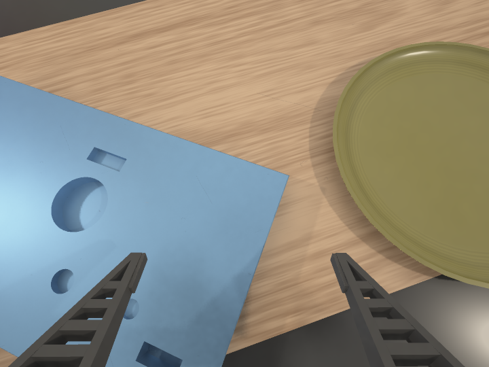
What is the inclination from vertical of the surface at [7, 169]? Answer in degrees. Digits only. 90
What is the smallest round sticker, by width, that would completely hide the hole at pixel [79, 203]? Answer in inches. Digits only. 1.2
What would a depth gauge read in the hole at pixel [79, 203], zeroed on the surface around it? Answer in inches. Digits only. 0.3
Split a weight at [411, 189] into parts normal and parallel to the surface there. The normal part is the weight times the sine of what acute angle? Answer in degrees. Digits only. 90
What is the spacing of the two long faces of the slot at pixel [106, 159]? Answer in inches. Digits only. 0.3
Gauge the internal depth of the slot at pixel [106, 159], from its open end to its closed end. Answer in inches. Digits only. 0.2
